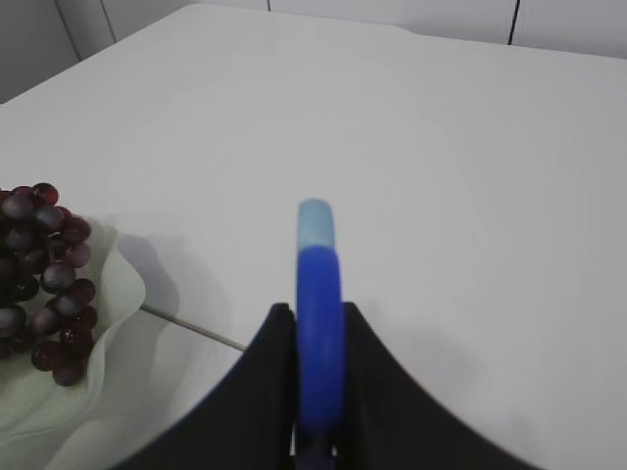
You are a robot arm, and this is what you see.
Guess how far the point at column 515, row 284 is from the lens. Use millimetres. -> approximately 355 millimetres
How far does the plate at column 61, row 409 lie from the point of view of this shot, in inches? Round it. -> approximately 12 inches
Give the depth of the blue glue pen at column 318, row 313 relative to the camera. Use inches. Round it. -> approximately 4 inches
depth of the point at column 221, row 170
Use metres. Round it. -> approximately 0.49 metres
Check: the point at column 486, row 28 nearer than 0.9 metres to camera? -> yep
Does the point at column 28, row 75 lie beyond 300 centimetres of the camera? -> nope
